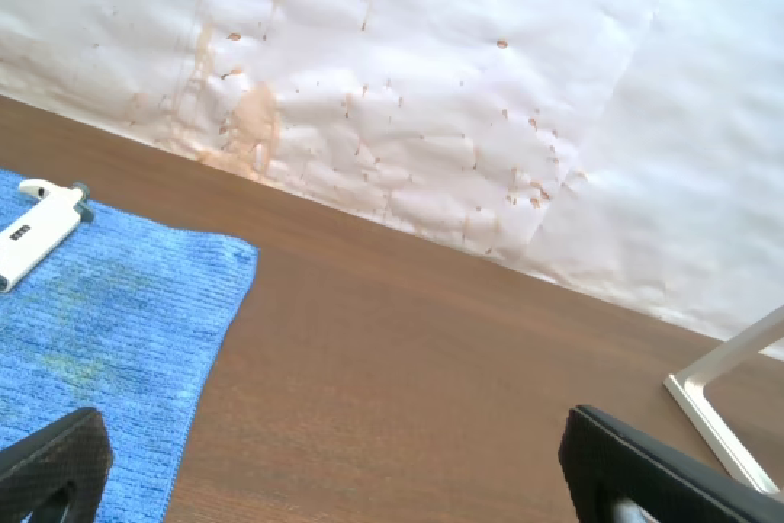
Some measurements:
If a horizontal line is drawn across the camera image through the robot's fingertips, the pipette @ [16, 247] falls above it.
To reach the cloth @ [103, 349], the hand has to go left.
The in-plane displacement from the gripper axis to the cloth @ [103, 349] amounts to 15.5 cm left and 11.3 cm down.
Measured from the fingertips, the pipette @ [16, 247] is 32.7 cm away.
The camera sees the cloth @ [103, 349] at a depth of 30.6 cm.
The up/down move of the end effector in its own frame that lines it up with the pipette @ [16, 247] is 6.5 cm down.
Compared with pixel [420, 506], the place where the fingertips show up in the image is higher.
